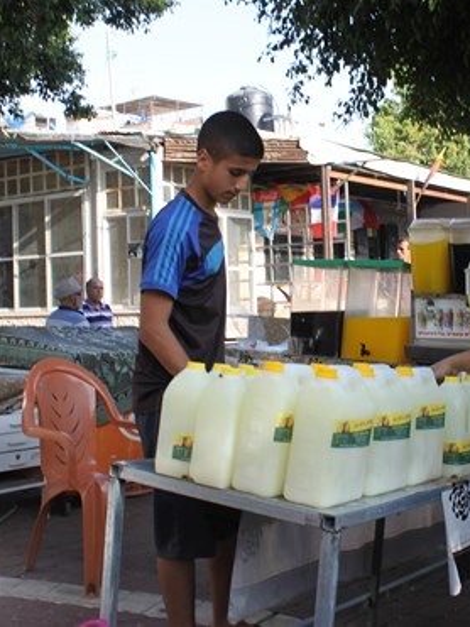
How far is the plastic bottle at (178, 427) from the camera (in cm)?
249.0
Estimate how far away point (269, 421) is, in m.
2.307
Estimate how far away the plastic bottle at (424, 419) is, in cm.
252.5
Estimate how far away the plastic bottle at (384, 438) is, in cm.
238.3
